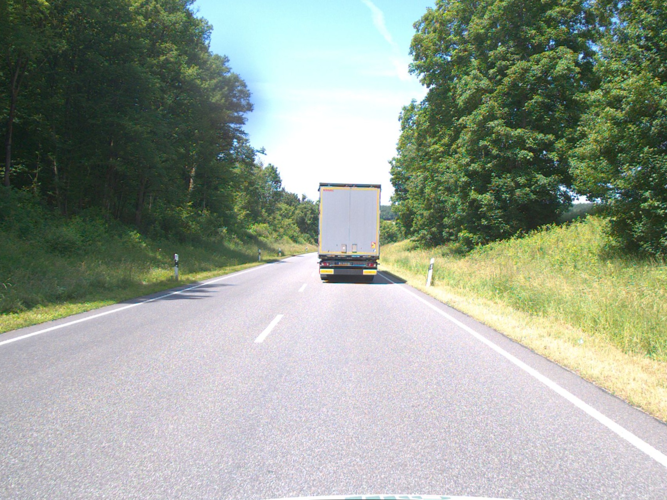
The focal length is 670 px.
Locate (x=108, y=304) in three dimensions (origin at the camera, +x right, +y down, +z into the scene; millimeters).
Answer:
(-5445, 1266, 16581)

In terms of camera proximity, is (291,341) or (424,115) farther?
(424,115)

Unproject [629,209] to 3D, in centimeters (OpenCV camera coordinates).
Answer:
(846, -109, 1890)

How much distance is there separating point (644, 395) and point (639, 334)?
4.16 m

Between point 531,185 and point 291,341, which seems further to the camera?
point 531,185

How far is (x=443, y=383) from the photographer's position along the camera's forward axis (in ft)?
24.8

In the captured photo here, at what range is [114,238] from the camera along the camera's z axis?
136 feet

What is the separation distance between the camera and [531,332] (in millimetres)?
11323

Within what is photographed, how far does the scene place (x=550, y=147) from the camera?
35.9 meters

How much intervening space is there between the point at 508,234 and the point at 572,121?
7466 mm

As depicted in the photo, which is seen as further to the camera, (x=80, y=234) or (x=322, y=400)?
(x=80, y=234)

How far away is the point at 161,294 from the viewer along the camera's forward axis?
2087 cm

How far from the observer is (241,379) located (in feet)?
25.9

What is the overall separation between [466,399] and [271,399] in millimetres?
1970

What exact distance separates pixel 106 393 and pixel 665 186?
54.8ft

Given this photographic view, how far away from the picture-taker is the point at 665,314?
10.5 meters

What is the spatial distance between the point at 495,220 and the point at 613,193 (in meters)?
15.1

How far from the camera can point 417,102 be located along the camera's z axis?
1824 inches

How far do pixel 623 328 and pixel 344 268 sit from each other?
17390 mm

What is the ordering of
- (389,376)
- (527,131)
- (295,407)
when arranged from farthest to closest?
(527,131) > (389,376) > (295,407)

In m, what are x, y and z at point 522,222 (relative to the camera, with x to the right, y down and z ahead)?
(10.41, -1.43, 36.53)

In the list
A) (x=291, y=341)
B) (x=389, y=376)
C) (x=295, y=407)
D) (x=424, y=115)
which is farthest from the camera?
(x=424, y=115)

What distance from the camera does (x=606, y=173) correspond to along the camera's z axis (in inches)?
789
